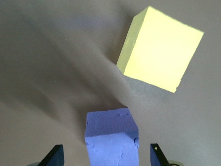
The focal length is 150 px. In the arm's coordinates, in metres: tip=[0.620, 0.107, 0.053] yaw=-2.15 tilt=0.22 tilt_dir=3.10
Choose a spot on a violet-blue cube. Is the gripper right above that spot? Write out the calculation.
Violet-blue cube: at (113, 143)
Going straight down, the gripper lands at: (107, 146)
Error right in the picture ≈ 0.006 m
Error up in the picture ≈ 0.004 m
Picture right, in the arm's axes = (cos(yaw), sin(yaw)) = (cos(-2.15), sin(-2.15)) = (-0.547, -0.837)
Picture up, in the arm's axes = (-sin(yaw), cos(yaw)) = (0.837, -0.547)
Move = error right × picture right + error up × picture up = 0.006 × (-0.547, -0.837) + 0.004 × (0.837, -0.547) = (0.000, -0.007) m
New position = tip + move = (0.620, 0.107) + (0.000, -0.007) = (0.620, 0.100) m
Length of the move = √(0.000² + (-0.007)²) = 0.007 m
Lined up (within 0.02 m)? 0.007 < 0.02, so yes
